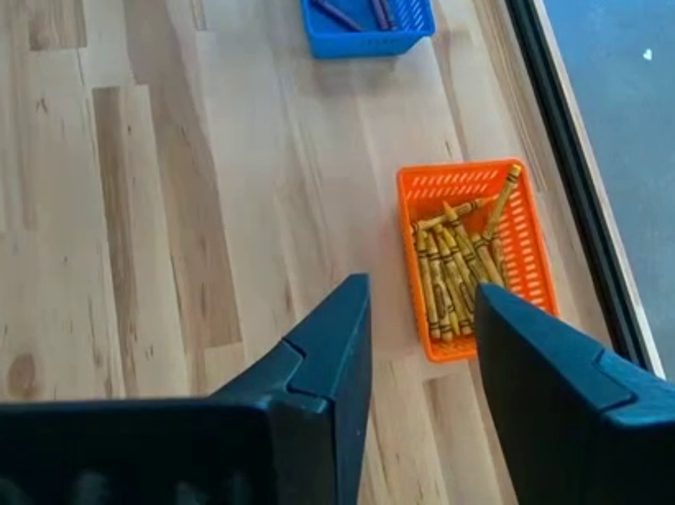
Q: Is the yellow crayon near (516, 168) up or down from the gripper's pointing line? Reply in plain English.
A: For pointing at the yellow crayon near (516, 168), the required vertical shift in the gripper frame is down.
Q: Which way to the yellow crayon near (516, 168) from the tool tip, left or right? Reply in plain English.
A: Relative to the end effector, the yellow crayon near (516, 168) falls on the right.
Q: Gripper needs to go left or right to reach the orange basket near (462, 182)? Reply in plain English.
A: To line up with the orange basket near (462, 182), the gripper must shift right.
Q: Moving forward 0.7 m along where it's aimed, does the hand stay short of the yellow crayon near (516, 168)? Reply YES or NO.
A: NO
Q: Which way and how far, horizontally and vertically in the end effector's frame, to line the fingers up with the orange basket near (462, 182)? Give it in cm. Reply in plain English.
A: To line the gripper up with the orange basket near (462, 182) in its own frame, it should move 5.5 cm right and 8.0 cm down.
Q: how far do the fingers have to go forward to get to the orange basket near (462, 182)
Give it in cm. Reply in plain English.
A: Along the tool axis, the orange basket near (462, 182) sits beyond the tool tip by 33.4 cm.
